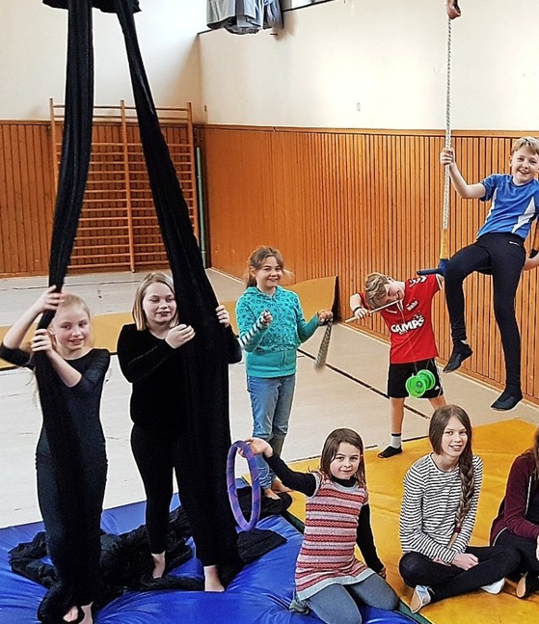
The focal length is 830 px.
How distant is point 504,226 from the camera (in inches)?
152

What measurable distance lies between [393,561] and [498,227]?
162 cm

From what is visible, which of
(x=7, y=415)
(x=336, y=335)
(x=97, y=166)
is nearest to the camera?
(x=7, y=415)

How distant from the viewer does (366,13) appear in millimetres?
7486

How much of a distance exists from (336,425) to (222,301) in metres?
3.94

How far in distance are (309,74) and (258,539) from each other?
5.95m

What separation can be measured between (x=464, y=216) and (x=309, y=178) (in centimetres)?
274

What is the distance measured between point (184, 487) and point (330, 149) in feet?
18.4

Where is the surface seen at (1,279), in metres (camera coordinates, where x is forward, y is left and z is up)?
(10.98, 3.54, 0.43)

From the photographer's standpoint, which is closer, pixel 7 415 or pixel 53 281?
pixel 53 281

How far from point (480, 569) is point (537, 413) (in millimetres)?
2600

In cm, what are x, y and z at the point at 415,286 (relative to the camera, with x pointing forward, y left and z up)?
(447, -79, 14)

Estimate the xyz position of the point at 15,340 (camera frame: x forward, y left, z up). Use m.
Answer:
(2.87, 0.88, -0.10)

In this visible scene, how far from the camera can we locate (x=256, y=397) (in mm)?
4197

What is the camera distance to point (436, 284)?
4.47 m

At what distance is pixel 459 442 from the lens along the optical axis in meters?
3.29

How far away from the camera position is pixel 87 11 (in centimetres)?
307

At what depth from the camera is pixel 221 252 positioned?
37.6 feet

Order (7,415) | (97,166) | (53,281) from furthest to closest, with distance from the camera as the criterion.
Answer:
(97,166)
(7,415)
(53,281)

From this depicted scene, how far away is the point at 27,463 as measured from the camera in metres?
5.15

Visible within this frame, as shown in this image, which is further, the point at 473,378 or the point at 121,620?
the point at 473,378

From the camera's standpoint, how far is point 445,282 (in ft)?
12.5

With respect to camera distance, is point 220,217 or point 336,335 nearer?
point 336,335
